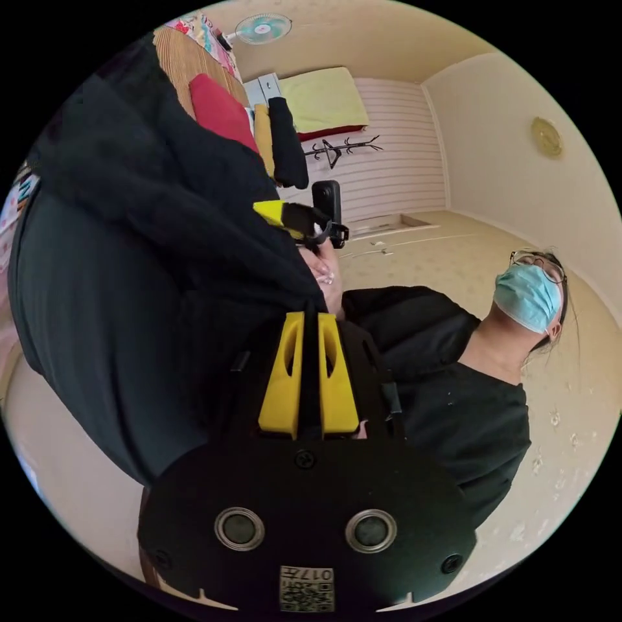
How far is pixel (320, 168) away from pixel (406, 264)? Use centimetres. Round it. 220 cm
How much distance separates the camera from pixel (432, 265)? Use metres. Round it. 1.21 m
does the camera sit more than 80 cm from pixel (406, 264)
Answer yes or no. Yes
